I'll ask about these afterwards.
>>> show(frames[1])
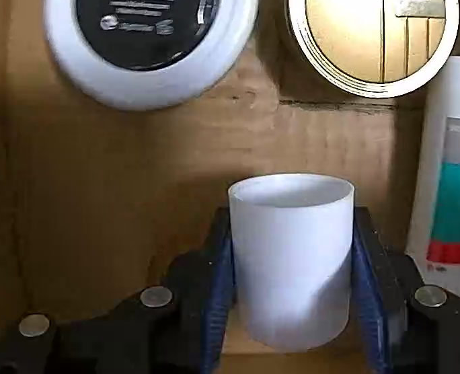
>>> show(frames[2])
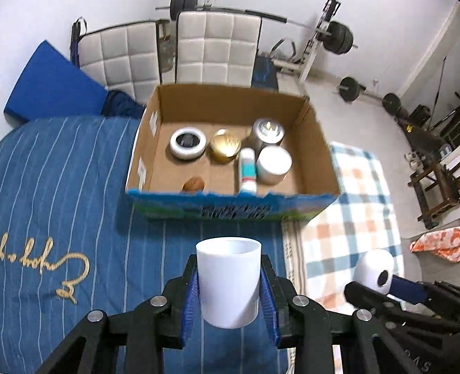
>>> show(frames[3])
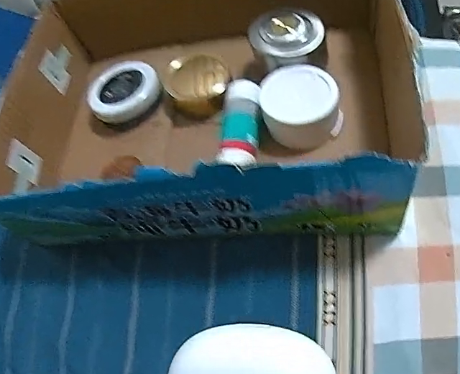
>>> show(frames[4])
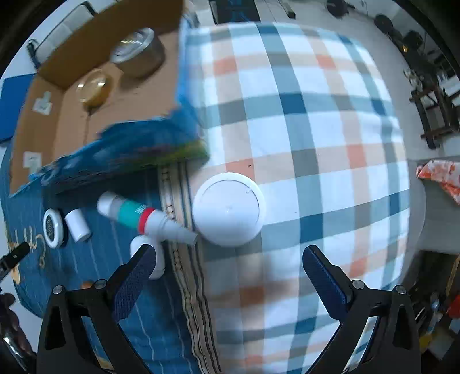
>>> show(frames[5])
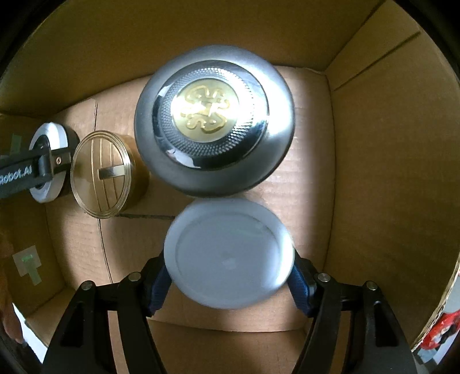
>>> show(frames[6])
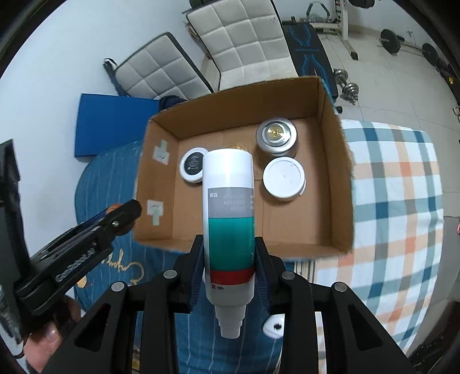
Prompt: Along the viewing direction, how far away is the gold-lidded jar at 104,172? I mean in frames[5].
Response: 9.3 centimeters

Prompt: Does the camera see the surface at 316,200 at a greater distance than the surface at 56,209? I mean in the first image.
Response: no

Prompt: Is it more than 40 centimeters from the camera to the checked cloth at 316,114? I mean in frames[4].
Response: no

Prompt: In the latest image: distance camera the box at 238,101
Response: 26.5 centimeters

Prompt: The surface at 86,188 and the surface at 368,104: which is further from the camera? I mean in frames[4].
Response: the surface at 86,188

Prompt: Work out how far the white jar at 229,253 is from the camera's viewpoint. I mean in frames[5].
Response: 7.8 centimeters

